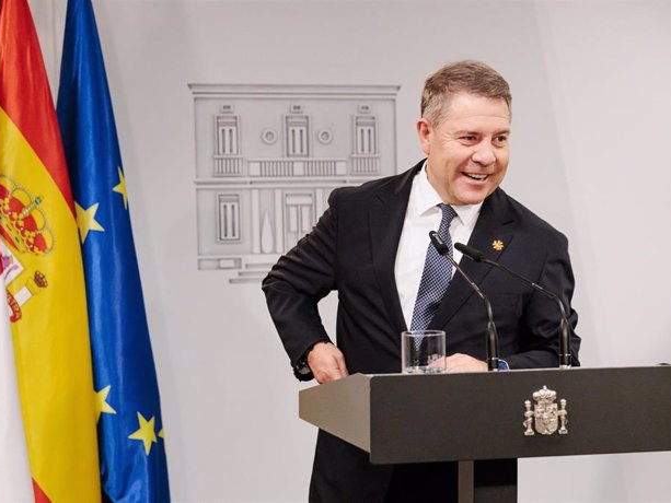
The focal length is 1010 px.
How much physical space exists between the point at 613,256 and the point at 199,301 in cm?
187

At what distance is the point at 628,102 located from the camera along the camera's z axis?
15.0 ft

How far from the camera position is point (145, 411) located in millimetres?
3684

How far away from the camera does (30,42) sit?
11.6 feet

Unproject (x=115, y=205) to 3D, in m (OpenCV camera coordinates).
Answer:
(-0.80, -0.17, 3.68)

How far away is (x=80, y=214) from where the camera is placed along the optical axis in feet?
11.9

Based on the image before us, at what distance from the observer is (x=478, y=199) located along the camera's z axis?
2.57 metres

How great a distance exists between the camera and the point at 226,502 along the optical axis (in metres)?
4.28

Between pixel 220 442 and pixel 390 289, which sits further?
pixel 220 442

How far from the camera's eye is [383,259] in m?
2.67

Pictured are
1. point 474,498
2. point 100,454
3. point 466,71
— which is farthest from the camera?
point 100,454

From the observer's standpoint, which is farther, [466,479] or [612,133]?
[612,133]

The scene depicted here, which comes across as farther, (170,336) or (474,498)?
(170,336)

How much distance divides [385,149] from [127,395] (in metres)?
1.58

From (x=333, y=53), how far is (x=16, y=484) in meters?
2.22

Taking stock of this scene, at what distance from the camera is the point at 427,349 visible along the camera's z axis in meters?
2.03

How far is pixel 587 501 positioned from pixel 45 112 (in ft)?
9.41

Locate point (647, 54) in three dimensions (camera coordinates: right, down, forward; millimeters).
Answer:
(1425, -902, 4597)

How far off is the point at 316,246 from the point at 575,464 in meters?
2.21

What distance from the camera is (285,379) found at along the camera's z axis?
14.1 ft

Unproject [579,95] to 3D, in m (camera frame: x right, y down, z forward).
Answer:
(1.10, -0.70, 4.54)

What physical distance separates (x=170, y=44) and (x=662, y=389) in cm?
289

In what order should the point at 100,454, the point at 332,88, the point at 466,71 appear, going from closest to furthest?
the point at 466,71 < the point at 100,454 < the point at 332,88
